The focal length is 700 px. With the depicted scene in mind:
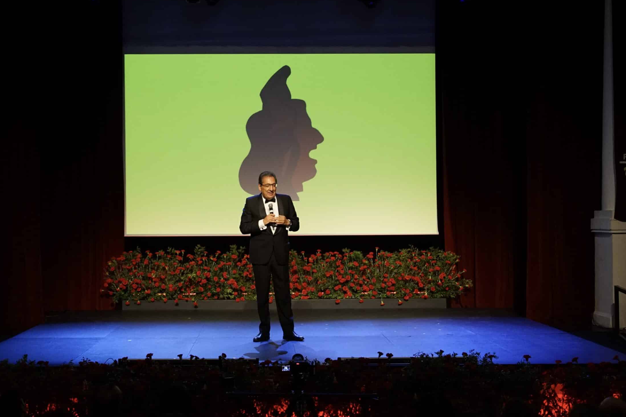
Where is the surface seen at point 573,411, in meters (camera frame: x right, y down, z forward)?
(0.76, 0.59, 2.07)

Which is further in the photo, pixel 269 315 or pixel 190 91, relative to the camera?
pixel 190 91

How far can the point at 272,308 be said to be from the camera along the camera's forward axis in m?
9.47

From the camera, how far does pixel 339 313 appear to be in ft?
29.9

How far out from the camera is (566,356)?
6.50m

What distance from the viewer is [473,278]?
10.0 m

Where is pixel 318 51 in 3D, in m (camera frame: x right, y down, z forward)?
(0.07, -2.24, 10.11)

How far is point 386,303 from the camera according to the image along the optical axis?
378 inches

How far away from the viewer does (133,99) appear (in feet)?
32.3

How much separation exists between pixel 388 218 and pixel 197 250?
2750 mm

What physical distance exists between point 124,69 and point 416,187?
4.46 meters

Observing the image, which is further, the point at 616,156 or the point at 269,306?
the point at 269,306

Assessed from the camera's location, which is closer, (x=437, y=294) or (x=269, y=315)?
(x=269, y=315)

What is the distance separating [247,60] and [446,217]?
3.61 meters

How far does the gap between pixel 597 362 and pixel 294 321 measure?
3559 millimetres

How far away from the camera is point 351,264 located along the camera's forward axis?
977 centimetres

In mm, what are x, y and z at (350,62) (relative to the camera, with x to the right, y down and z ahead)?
(529, -2085, 10099)

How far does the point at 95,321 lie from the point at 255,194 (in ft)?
9.18

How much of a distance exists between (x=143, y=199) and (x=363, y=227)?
10.4 ft

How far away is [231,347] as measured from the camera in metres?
6.74

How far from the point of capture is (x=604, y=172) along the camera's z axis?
8.43 meters
